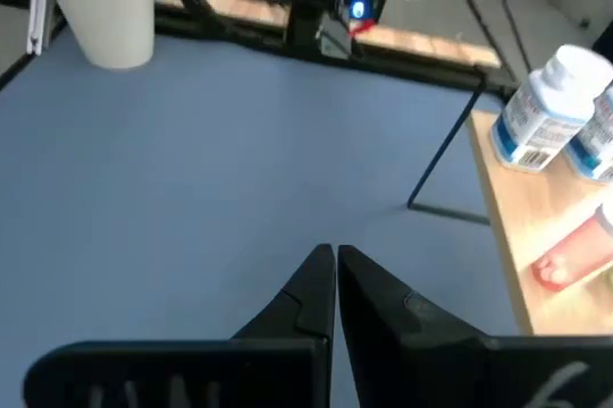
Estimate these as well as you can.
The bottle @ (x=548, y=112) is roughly 5.2 centimetres across.
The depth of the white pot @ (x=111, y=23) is 46.8 centimetres.
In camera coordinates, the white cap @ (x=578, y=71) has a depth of 23.7 centimetres.
